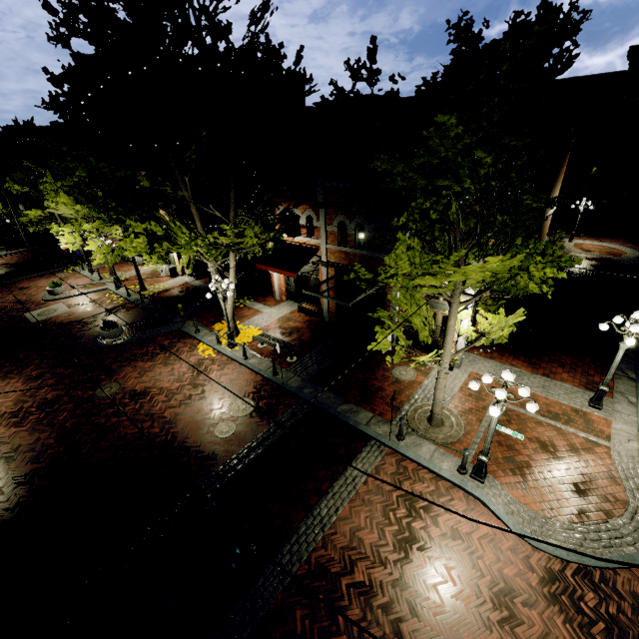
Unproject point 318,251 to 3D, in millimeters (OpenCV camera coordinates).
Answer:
(-77, -3519, 16438)

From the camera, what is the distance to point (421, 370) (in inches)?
526

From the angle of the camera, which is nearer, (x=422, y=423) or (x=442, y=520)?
(x=442, y=520)

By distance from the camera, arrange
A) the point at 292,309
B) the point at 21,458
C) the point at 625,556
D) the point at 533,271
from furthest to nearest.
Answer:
the point at 292,309 → the point at 21,458 → the point at 625,556 → the point at 533,271

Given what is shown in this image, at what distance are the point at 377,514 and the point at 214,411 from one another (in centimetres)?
676

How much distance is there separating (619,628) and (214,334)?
53.5ft

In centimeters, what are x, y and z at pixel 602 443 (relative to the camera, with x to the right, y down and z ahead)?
(869, 381, 980)

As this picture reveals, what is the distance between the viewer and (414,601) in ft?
22.2

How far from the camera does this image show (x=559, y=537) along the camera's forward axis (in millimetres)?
7668

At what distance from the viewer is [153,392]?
13070 mm

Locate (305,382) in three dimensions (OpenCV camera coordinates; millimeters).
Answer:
(-588, 2575, 12977)

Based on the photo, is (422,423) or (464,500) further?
(422,423)

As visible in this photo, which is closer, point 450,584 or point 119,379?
point 450,584

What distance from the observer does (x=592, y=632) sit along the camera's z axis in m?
6.23

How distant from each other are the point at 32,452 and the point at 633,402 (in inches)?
814

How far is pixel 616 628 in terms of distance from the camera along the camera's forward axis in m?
6.27

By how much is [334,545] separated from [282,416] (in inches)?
182

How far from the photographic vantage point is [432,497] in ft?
28.5

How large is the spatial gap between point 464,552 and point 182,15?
15410mm

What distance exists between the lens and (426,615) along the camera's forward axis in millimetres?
6547

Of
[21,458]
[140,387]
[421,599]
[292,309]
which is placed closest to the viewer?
[421,599]

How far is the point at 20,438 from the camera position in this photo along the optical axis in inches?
442

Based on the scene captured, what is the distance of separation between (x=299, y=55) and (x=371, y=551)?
14.4 metres
